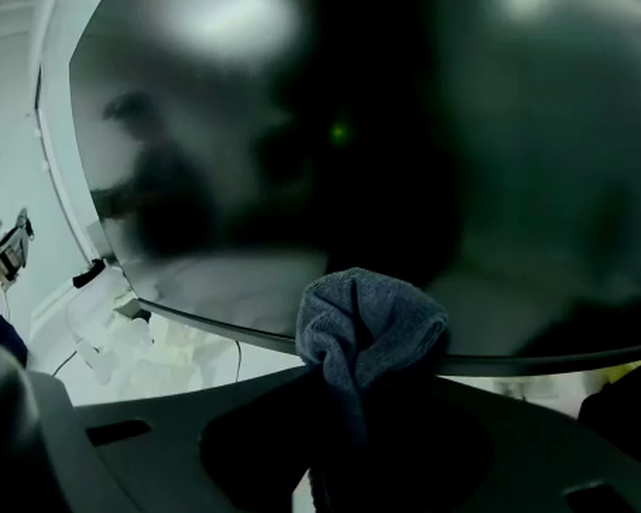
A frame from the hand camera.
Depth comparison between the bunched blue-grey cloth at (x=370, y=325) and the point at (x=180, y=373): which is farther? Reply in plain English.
That would be the point at (x=180, y=373).
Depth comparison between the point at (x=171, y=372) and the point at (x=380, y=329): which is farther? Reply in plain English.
That would be the point at (x=171, y=372).
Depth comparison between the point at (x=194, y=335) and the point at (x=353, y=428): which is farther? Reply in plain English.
That would be the point at (x=194, y=335).
